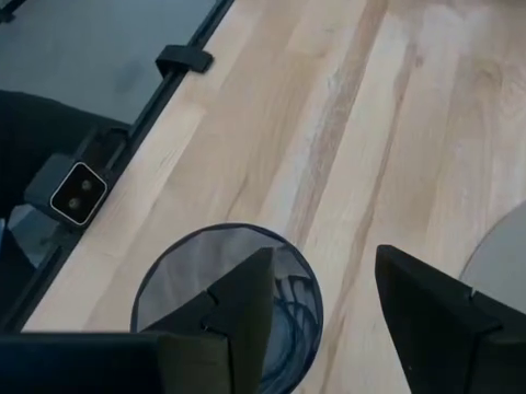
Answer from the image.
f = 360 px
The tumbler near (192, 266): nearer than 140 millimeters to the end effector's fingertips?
Yes.
